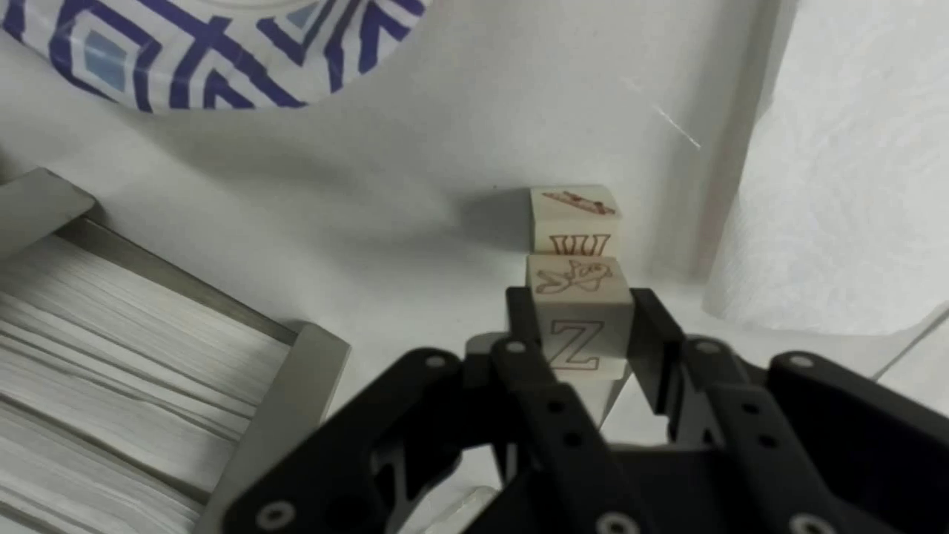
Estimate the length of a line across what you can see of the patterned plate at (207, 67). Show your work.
True size ≈ 9.5 cm
Edge pixels: (43, 56), (388, 56)
Apparent size = 388 - 43 = 345 px
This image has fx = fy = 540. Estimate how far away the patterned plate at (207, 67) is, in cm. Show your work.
Distance = focal length * true size / apparent size = 540 * 9.5 / 345 = 14.9 cm
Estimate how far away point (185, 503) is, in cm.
16.1
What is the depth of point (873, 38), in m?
0.17
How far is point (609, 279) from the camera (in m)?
0.17
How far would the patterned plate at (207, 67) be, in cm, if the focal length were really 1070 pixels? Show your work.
Distance = focal length * true size / apparent size = 1070 * 9.5 / 345 = 29.5 cm
